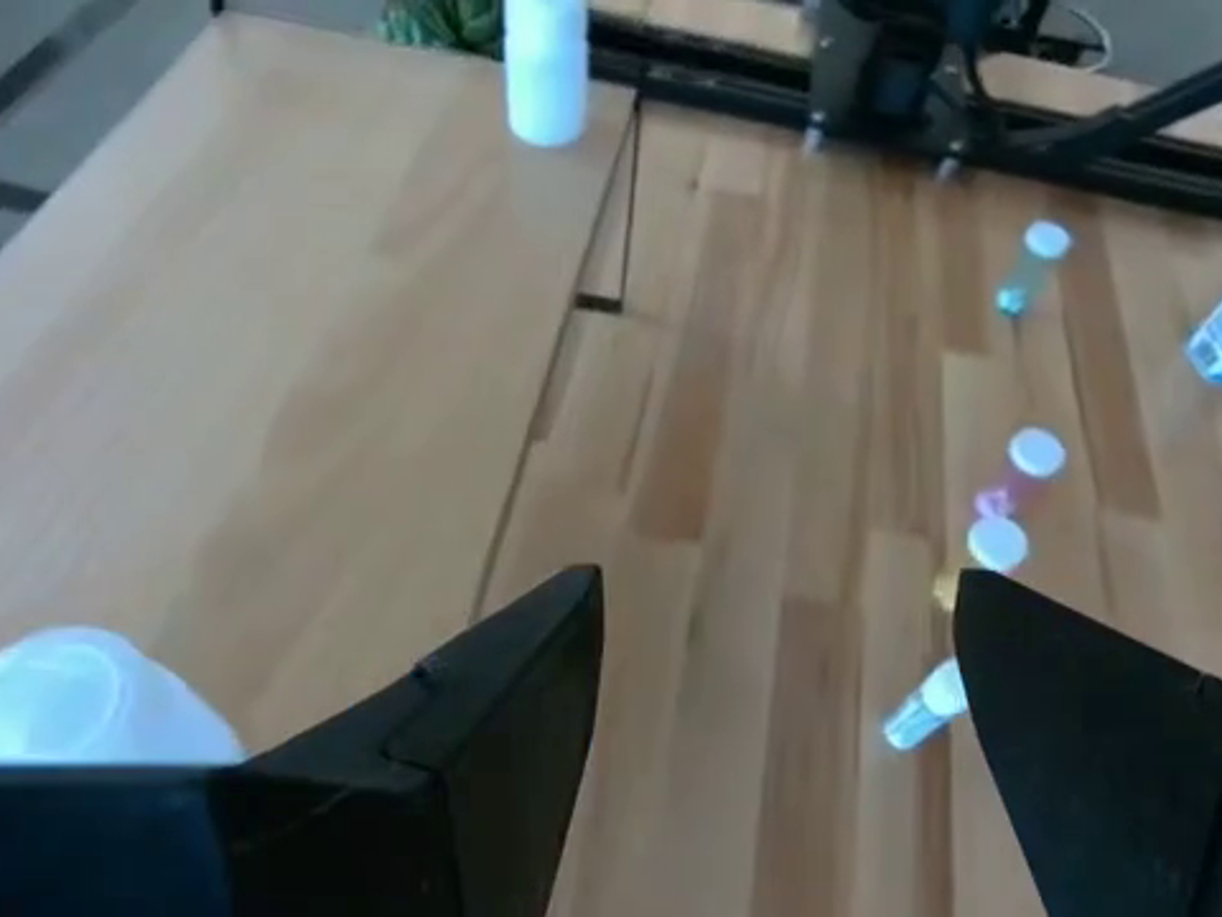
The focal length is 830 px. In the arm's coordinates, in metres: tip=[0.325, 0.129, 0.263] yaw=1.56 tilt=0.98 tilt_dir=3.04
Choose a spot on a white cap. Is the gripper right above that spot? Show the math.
White cap: at (70, 701)
Going straight down, the gripper lands at: (663, 912)
Offset right in the image ≈ -0.126 m
Offset up in the image ≈ 0.006 m
Image right, in the arm's axes = (cos(yaw), sin(yaw)) = (cos(1.56), sin(1.56)) = (0.011, 1.000)
Image up, in the arm's axes = (-sin(yaw), cos(yaw)) = (-1.000, 0.011)
Move = offset right × image right + offset up × image up = -0.126 × (0.011, 1.000) + 0.006 × (-1.000, 0.011) = (-0.007, -0.126) m
New position = tip + move = (0.325, 0.129) + (-0.007, -0.126) = (0.318, 0.003) m
Distance to move = √((-0.007)² + (-0.126)²) = 0.126 m
Lined up (within 0.02 m)? 0.126 ≥ 0.02, so no
